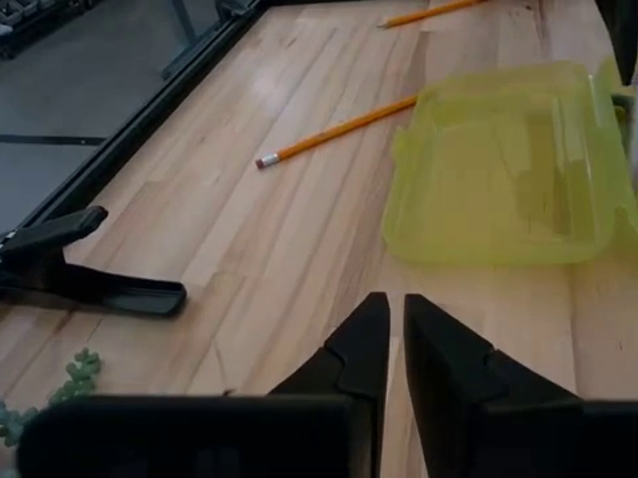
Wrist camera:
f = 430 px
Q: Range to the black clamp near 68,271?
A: That's 12.3 inches.
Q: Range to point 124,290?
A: That's 12.2 inches.
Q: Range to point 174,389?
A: That's 10.0 inches.
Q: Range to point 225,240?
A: That's 13.1 inches.
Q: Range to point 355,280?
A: That's 11.1 inches.
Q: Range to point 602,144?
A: That's 11.4 inches.
